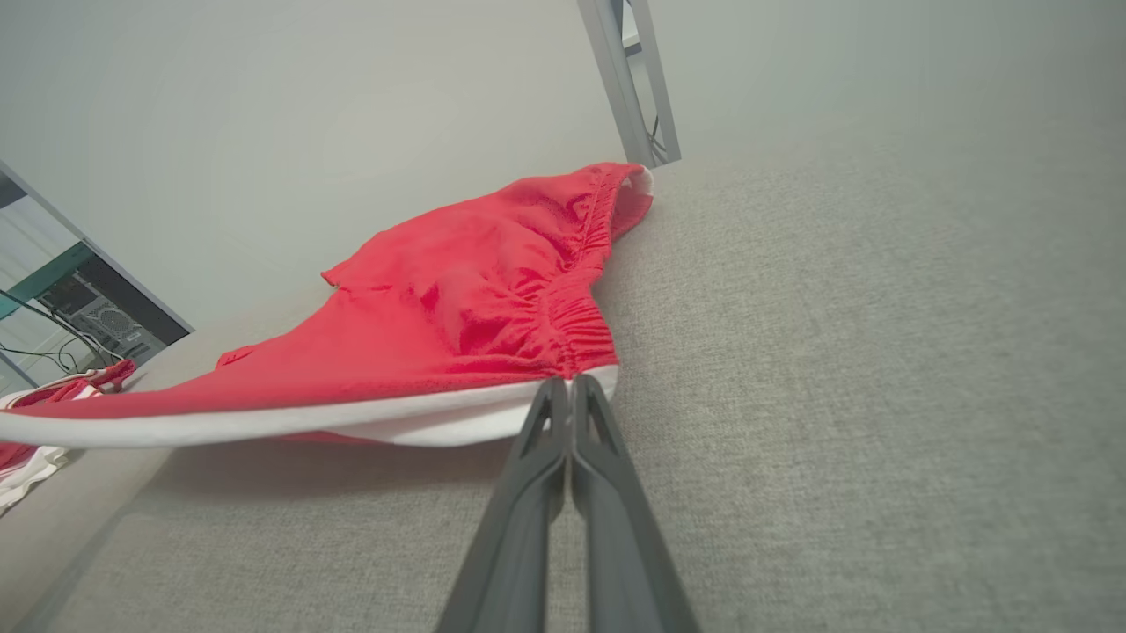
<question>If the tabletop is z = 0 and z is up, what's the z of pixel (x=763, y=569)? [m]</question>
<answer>0.000 m</answer>
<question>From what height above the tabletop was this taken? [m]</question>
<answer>0.117 m</answer>
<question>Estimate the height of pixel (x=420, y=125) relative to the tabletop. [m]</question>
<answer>0.037 m</answer>
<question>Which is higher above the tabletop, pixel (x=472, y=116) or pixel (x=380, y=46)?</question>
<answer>Pixel (x=380, y=46)</answer>
